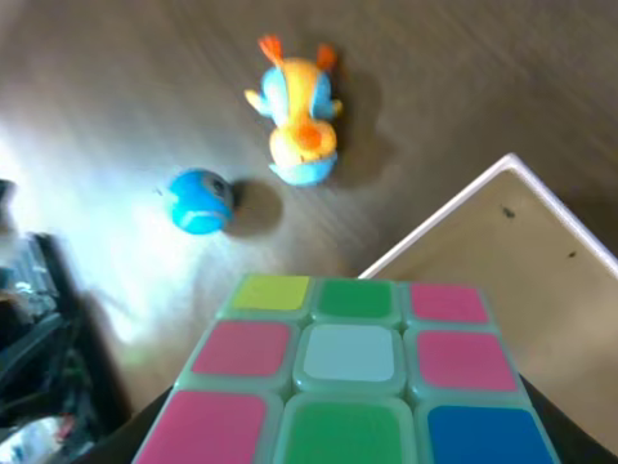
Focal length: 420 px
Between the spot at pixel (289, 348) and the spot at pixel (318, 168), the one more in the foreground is the spot at pixel (289, 348).
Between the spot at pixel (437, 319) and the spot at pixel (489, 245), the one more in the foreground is the spot at pixel (437, 319).
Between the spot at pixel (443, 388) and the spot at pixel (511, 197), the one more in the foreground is the spot at pixel (443, 388).
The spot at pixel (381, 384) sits 2.7 in from the camera.
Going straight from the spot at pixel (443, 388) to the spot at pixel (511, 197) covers 9.8 in.
